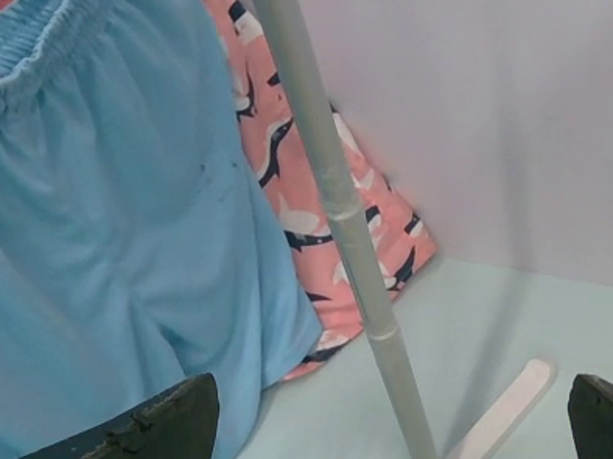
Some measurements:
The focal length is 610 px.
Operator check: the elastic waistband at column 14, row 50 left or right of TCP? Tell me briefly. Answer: From what I can see, left.
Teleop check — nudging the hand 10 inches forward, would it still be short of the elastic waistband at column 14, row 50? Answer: Yes
